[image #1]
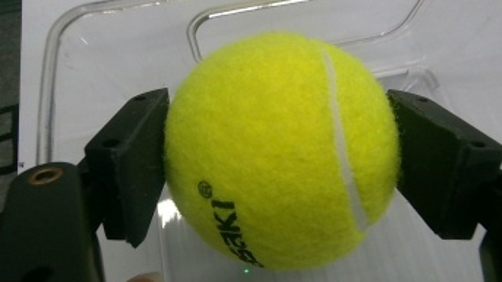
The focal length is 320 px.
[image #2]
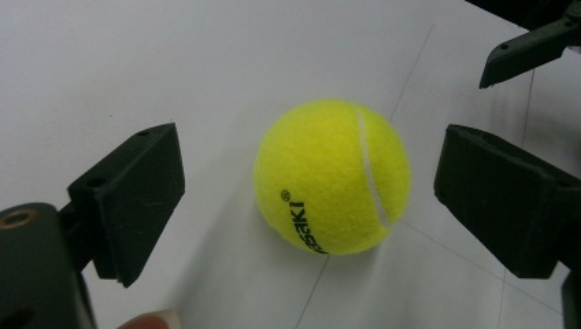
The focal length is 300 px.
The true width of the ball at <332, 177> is 6.0 cm.
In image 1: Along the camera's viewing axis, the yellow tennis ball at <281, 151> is 7.3 cm out.
